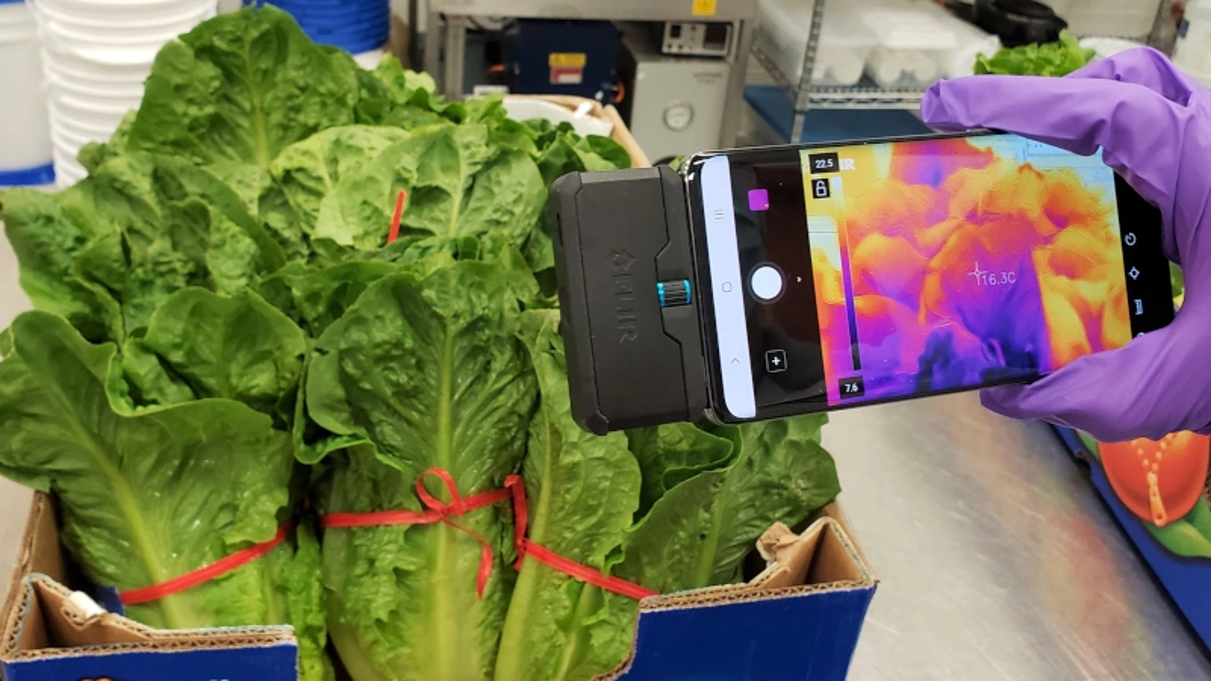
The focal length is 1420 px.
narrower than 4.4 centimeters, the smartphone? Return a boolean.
False
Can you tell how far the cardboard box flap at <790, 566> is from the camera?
Roughly 53.7 centimeters
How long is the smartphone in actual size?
Roughly 15.7 centimeters
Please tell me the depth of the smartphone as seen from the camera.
Roughly 48.1 centimeters
